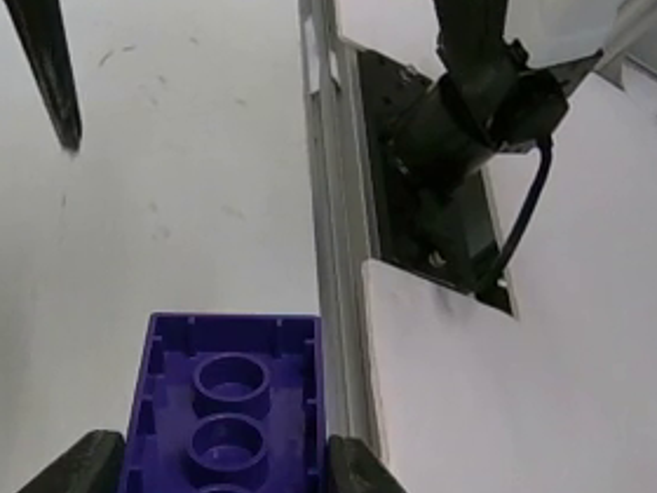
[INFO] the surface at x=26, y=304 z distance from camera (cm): 41.7
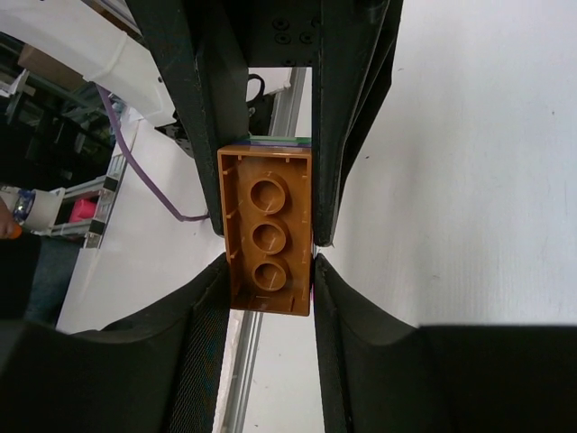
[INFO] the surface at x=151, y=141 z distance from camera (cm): 80.3
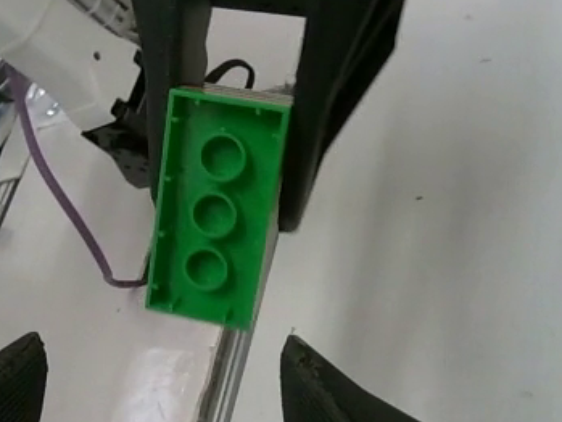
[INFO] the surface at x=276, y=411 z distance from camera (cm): 44.1
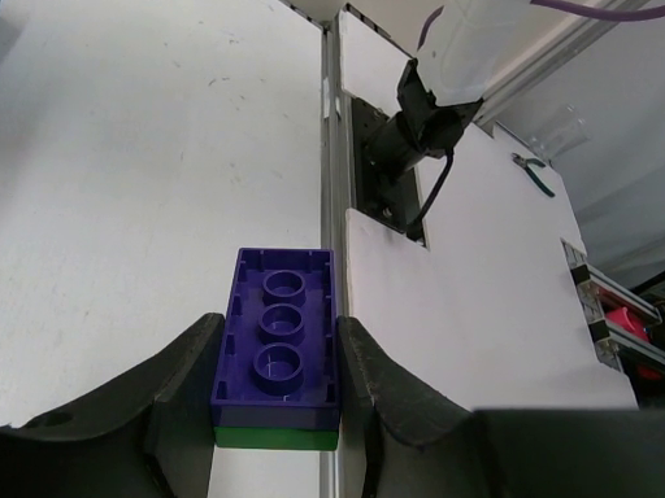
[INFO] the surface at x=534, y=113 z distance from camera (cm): 104.4
